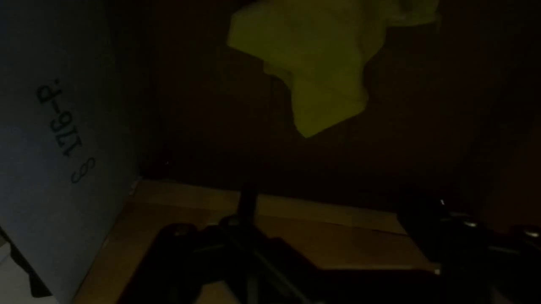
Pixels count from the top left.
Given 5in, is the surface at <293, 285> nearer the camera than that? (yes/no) Yes.
